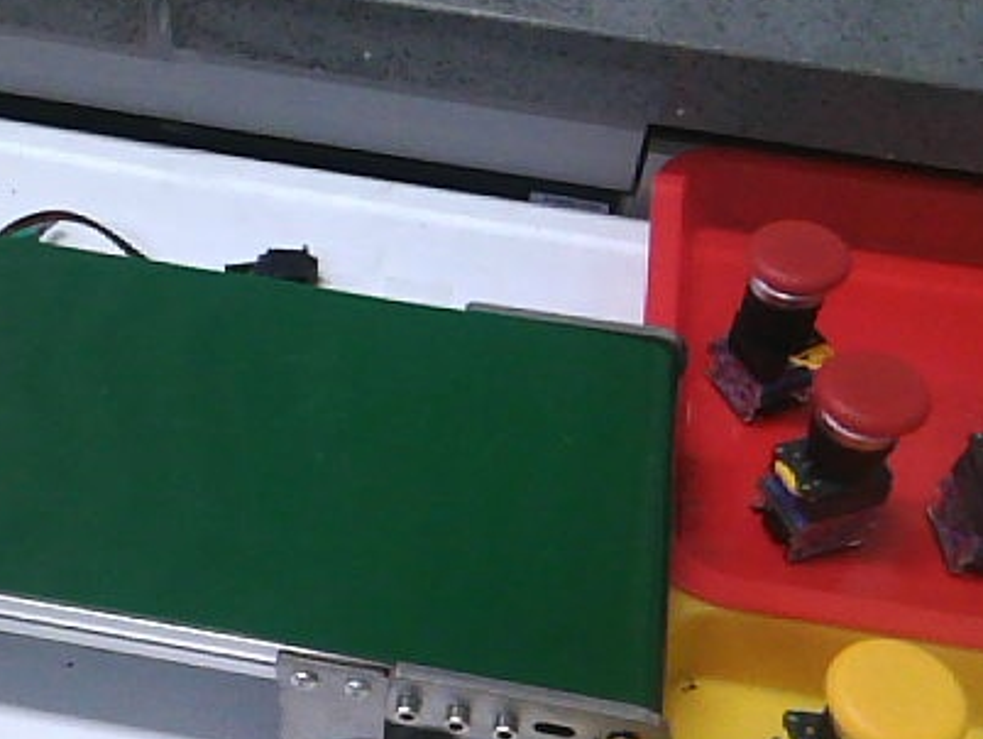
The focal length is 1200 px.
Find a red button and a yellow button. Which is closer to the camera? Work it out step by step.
Red button: at (800, 260), depth ≈ 44.4 cm
Yellow button: at (893, 701), depth ≈ 33.1 cm
Depths: 33.1 < 44.4
Closer to the camera: yellow button
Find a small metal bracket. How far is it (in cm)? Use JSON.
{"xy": [333, 696], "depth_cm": 35.5}
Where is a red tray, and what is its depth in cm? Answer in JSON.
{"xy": [981, 280], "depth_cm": 55.7}
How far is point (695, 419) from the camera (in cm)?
49.5
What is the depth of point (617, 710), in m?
0.336
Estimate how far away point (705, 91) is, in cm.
51.3
